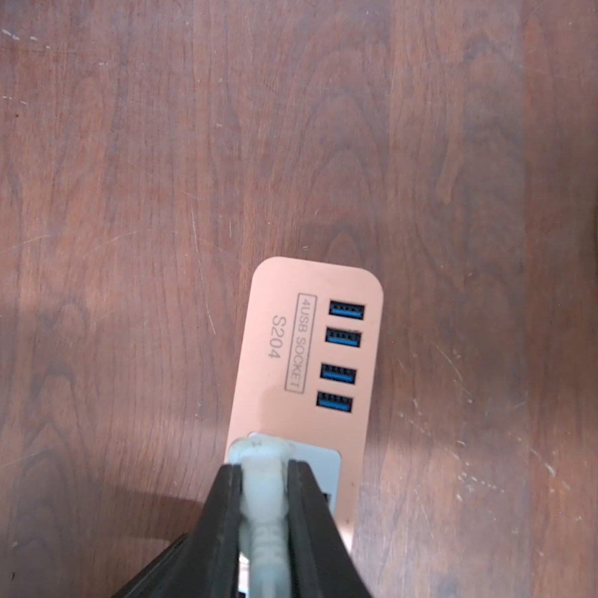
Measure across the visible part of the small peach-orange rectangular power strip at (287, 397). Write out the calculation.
True size ≈ 6.3 cm
Edge pixels: (233, 390), (370, 409)
Size in pixels = √((370 − 233)² + (409 − 390)²) = 138 px
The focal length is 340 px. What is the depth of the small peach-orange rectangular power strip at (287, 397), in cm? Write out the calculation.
Depth = focal length × true size / size in pixels = 340 × 6.3 / 138 = 15.5 cm
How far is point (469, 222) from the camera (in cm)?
15.3
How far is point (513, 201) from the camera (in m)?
0.151
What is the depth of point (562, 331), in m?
0.143
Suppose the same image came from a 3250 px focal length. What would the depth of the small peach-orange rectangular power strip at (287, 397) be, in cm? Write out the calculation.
Depth = focal length × true size / size in pixels = 3250 × 6.3 / 138 = 148.4 cm
